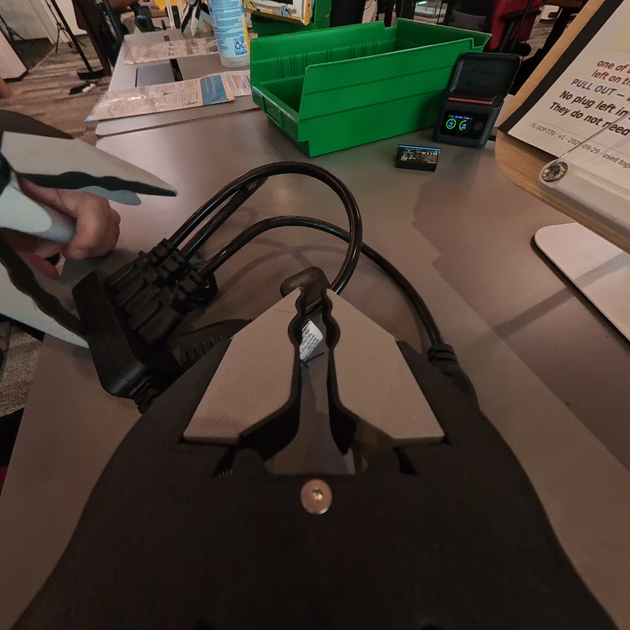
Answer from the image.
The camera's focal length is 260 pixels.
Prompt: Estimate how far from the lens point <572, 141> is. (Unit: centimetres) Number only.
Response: 16.5

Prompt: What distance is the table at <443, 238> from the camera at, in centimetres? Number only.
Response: 27.1

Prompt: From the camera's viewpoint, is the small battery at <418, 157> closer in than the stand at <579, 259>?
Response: No

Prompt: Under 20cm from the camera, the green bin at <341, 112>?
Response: No

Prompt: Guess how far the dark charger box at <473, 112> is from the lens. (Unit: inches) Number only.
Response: 14.0

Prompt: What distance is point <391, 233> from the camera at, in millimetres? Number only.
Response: 279

